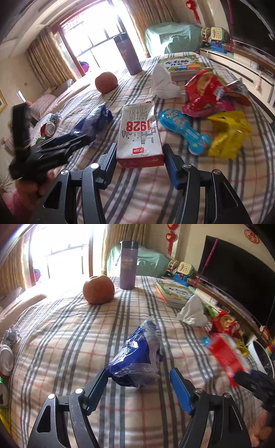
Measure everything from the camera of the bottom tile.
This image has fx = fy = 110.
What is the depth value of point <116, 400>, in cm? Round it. 12 centimetres
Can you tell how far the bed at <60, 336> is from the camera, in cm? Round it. 18 centimetres
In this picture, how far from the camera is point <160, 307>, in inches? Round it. 11 inches
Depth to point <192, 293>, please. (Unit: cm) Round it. 38 centimetres
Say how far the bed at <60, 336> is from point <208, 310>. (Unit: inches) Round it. 17 inches
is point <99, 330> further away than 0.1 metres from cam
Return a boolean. true
